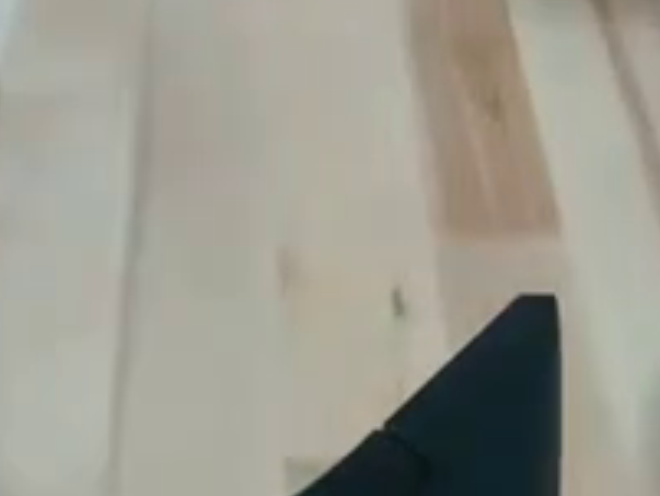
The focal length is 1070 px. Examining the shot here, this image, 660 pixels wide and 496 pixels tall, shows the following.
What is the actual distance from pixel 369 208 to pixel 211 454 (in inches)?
3.72

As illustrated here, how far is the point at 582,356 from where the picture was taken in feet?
1.018

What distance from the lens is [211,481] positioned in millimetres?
283

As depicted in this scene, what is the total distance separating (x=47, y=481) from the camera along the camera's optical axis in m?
0.282

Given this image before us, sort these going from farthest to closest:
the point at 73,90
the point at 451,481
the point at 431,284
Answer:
the point at 73,90, the point at 431,284, the point at 451,481

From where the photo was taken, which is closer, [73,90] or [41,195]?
[41,195]

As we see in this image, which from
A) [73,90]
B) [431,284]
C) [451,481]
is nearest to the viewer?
[451,481]

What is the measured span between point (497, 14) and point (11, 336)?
21.2 cm

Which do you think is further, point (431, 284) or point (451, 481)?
point (431, 284)

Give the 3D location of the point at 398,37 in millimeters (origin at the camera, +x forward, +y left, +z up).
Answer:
(395, -26, 78)

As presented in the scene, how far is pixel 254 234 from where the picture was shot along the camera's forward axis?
0.333 m

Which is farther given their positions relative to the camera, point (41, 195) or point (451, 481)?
point (41, 195)

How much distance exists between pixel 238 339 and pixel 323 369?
25 millimetres

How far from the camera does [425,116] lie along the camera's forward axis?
369 mm

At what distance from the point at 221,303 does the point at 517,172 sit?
10.8 cm

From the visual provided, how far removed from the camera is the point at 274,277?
12.73 inches

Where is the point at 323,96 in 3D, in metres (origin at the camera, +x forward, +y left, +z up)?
(0.372, 0.001, 0.052)

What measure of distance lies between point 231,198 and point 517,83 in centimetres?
11.5

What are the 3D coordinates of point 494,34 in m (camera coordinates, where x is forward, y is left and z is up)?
(0.400, -0.063, 0.082)

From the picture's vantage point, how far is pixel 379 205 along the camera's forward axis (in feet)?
1.126

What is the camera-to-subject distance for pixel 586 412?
11.79 inches

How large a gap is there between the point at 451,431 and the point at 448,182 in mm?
279

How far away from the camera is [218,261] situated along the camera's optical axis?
1.069 ft
